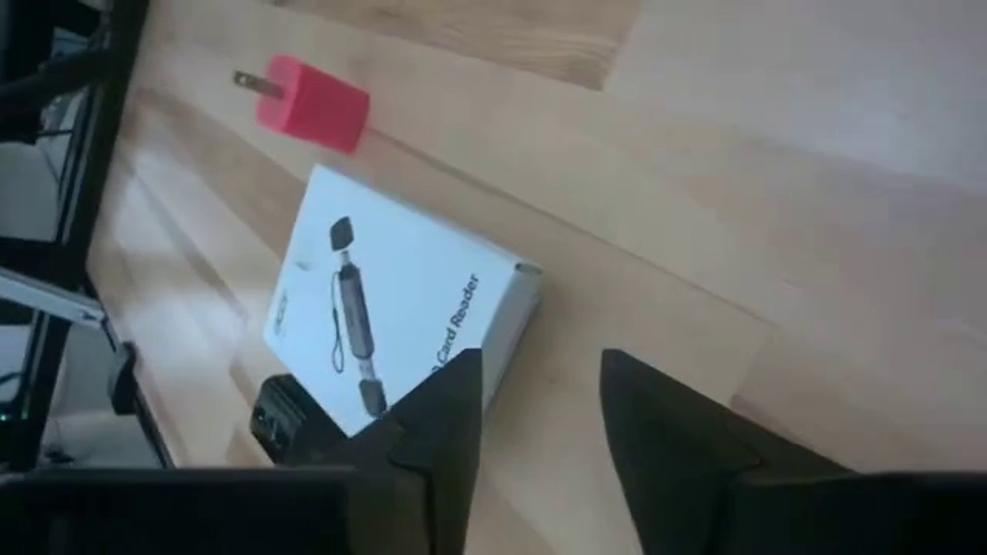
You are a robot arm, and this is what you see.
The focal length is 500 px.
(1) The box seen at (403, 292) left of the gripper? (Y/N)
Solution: Y
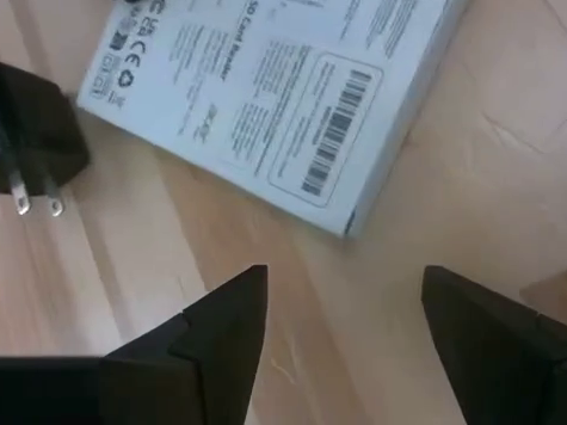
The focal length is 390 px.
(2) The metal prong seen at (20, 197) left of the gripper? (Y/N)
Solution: Y
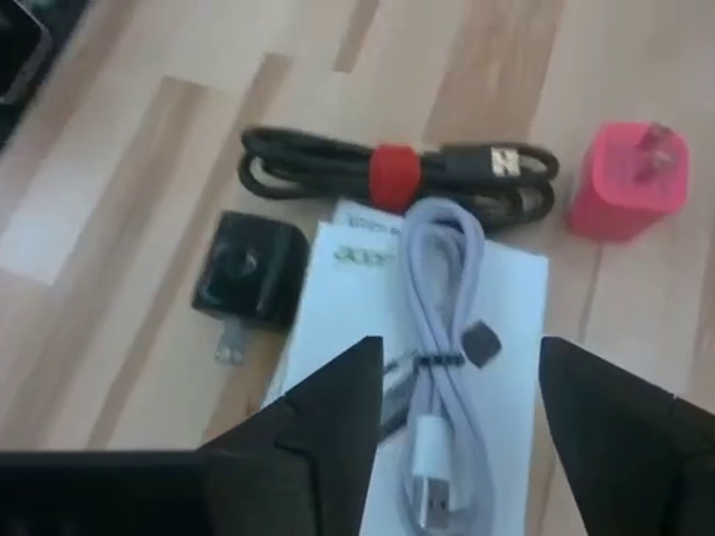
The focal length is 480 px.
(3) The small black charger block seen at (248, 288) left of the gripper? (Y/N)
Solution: Y
